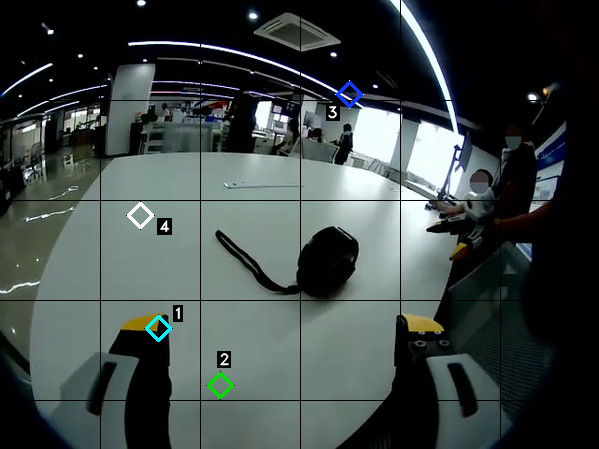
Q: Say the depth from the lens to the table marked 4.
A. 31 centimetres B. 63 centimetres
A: A.
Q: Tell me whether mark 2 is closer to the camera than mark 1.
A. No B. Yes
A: A.
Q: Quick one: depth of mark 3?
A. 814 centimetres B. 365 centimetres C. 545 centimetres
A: C.
